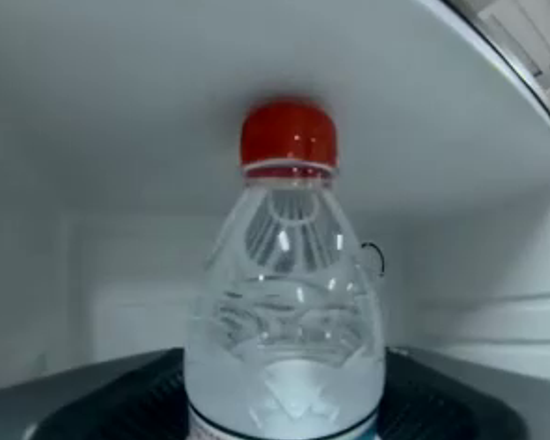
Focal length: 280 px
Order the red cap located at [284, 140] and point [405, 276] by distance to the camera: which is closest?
red cap located at [284, 140]
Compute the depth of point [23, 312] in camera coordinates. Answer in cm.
9.6
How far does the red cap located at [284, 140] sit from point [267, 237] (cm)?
2.4
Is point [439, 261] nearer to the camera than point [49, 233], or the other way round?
point [49, 233]
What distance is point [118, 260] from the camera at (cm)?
17.3
